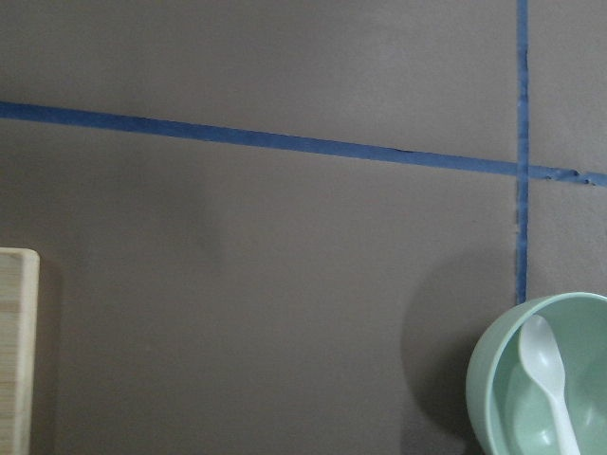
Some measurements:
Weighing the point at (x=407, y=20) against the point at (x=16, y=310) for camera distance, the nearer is the point at (x=16, y=310).
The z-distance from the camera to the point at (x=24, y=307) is 245 millimetres.
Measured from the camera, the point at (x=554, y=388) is 315 millimetres away.
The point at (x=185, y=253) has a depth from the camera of 276 millimetres.
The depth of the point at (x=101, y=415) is 259 millimetres.
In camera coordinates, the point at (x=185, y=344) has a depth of 273 millimetres.
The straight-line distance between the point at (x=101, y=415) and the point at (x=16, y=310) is 78 millimetres.
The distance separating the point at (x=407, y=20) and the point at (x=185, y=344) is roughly 272 millimetres.
